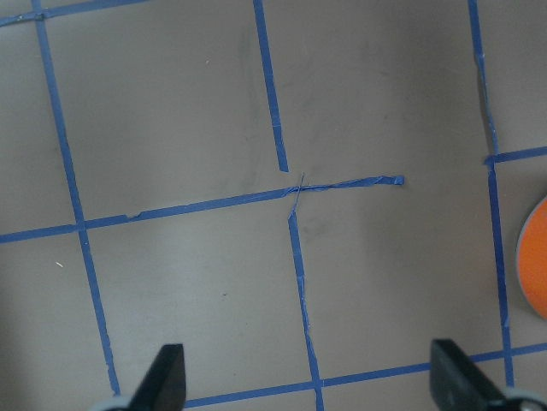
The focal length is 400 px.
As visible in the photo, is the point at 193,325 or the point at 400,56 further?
the point at 193,325

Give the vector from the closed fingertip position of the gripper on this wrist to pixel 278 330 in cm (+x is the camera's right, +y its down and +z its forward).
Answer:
(-0.8, 9.1, 31.6)

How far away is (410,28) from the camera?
44.3 cm

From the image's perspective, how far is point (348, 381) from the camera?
483 millimetres

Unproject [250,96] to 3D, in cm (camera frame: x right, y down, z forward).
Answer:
(-2.7, -12.5, 44.9)

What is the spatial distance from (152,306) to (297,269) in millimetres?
178

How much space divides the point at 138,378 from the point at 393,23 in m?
0.511

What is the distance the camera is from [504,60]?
447mm

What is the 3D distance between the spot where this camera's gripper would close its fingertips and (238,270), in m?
0.313

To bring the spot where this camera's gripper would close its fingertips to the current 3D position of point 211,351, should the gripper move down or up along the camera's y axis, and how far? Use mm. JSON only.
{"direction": "down", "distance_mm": 116}

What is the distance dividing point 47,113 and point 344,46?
0.344 meters

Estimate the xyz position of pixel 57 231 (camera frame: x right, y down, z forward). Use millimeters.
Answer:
(-253, 29, 462)

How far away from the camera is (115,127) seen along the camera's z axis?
1.480 feet

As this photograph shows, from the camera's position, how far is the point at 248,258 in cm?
46.7

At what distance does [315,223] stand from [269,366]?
0.182m

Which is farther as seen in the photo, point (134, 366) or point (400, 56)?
point (134, 366)

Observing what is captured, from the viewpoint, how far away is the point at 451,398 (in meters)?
0.128

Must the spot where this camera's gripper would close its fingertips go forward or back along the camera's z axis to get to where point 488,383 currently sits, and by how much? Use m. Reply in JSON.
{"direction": "back", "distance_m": 0.047}

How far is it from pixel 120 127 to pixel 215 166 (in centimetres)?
11.7

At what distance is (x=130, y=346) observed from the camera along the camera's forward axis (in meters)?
0.477

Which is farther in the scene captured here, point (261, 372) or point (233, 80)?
point (261, 372)

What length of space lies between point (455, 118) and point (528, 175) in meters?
0.109

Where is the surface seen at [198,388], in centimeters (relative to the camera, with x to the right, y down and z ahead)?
(-9.2, 22.1, 48.2)

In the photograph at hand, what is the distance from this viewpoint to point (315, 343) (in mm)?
478

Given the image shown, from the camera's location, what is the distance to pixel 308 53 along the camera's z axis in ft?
1.459
